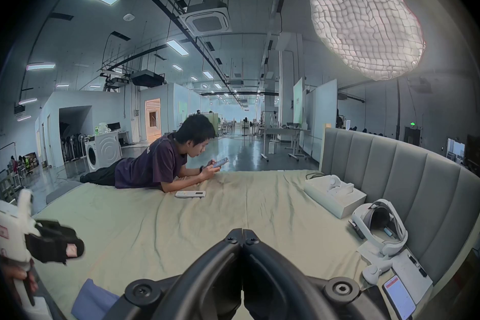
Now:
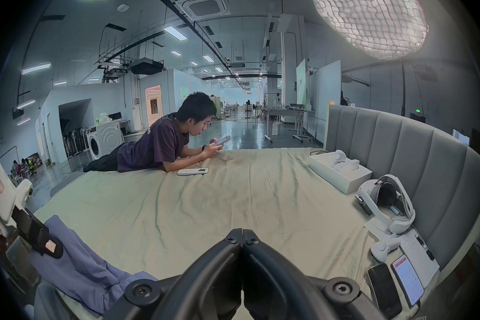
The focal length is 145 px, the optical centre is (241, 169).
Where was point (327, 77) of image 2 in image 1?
[323, 97]
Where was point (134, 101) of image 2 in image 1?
[134, 112]
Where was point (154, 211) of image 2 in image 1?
[153, 233]
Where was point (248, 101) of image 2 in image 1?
[245, 118]
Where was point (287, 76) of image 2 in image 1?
[284, 94]
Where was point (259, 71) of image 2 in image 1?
[257, 89]
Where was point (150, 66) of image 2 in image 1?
[151, 79]
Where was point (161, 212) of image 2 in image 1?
[160, 235]
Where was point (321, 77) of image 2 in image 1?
[317, 96]
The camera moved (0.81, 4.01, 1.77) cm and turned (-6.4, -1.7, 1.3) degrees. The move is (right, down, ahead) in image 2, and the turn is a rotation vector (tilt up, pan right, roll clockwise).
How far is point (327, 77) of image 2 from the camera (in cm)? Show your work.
In image 1: (323, 97)
Lens distortion: too large to triangulate
Depth ≈ 226.8 cm
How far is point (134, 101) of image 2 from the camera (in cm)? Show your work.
In image 1: (134, 112)
Lens distortion: too large to triangulate
Depth ≈ 544.6 cm
